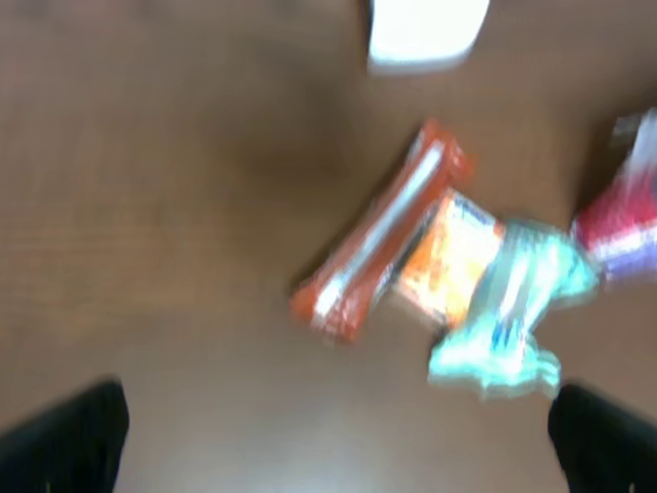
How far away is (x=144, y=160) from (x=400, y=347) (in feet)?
0.761

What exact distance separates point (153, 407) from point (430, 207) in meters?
0.228

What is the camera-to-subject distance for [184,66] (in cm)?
35.0

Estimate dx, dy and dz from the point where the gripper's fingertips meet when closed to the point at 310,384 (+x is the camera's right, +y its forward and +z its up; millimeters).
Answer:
(-13, 212, -61)

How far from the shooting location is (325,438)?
0.300 metres

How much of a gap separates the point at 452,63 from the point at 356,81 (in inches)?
3.43

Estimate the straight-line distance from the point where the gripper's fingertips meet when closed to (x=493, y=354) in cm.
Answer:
22.1

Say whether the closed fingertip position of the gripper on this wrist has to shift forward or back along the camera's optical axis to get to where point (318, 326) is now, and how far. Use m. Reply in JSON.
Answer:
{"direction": "forward", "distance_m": 0.221}

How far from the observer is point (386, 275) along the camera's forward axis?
29.9 centimetres

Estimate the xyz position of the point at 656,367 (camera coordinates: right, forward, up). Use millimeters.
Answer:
(256, 339, -94)

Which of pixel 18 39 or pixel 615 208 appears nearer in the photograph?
pixel 615 208

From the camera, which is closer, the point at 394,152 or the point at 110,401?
the point at 110,401

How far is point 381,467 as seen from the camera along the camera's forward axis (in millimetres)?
300

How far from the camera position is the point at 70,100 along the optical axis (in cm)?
33.3

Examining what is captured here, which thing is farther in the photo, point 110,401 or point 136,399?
point 136,399

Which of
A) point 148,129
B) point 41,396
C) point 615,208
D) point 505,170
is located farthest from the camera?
point 505,170

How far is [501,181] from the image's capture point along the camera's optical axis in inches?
14.16

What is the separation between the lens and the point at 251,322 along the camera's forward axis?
312mm

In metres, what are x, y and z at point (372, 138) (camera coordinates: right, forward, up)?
(0.035, 0.355, 0.086)

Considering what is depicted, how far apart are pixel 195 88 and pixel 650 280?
0.396 metres

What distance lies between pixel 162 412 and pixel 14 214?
0.565ft

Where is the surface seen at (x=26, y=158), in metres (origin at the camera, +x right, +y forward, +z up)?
(-0.217, 0.320, 0.063)

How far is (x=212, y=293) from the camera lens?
0.313 meters

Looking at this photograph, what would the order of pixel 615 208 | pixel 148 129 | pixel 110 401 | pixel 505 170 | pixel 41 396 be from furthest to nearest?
pixel 505 170, pixel 148 129, pixel 615 208, pixel 41 396, pixel 110 401

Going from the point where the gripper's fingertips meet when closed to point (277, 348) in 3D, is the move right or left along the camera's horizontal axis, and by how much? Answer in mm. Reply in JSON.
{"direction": "left", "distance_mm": 36}

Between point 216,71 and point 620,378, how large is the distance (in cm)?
39.4

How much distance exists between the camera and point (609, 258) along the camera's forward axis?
0.325 metres
